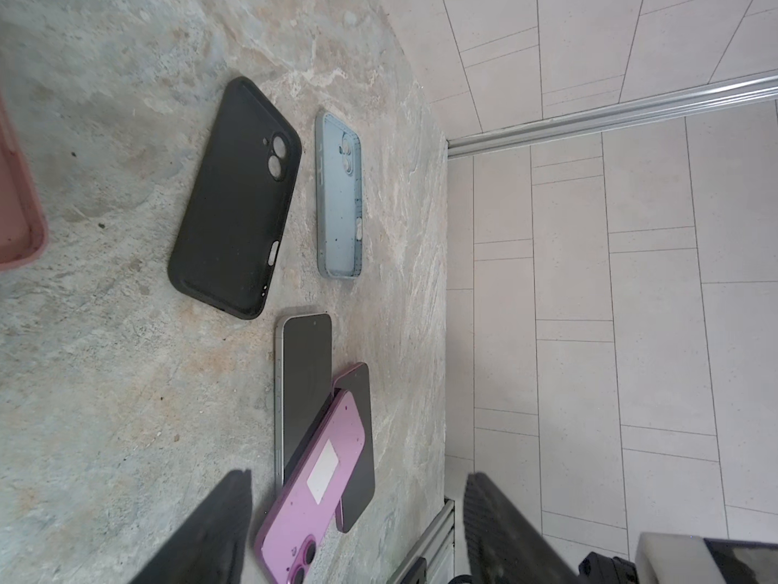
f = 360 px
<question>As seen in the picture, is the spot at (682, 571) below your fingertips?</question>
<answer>yes</answer>
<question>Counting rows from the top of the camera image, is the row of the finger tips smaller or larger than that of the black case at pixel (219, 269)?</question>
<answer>larger</answer>
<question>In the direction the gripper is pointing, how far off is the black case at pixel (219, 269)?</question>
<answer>about 156 mm</answer>
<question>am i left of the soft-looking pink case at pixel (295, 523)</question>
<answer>no</answer>
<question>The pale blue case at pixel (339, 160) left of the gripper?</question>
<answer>yes</answer>
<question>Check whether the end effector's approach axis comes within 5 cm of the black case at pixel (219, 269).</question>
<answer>no</answer>
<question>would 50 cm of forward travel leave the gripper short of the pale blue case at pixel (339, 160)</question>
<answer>no</answer>
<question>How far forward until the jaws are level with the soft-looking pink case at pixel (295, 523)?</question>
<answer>about 112 mm</answer>
